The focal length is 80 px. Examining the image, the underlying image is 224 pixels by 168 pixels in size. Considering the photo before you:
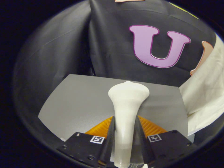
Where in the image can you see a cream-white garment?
[210,93]

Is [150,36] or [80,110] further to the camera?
[150,36]

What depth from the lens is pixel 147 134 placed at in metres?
0.068

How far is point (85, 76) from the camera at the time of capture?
35.5 cm

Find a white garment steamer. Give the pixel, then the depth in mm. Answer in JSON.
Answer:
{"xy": [126, 109], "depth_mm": 152}

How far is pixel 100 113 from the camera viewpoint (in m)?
0.191

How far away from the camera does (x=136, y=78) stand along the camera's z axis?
0.569 m

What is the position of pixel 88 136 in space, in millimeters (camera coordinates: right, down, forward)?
(-31, 67, 65)

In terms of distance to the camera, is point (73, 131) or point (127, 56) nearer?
point (73, 131)

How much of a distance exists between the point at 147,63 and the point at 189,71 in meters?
0.318

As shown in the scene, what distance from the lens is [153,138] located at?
51 mm

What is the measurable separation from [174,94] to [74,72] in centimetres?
50.8

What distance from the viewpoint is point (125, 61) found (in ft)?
1.585

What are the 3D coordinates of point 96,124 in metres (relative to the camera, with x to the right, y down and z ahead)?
(-0.045, 0.115, 0.167)

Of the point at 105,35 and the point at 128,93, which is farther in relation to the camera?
the point at 105,35

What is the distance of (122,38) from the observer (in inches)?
14.26

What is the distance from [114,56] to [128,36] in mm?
175

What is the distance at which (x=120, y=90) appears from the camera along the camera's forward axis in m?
0.201

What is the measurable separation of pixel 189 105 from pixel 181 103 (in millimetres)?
37

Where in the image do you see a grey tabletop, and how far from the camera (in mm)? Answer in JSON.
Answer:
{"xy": [80, 102], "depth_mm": 231}
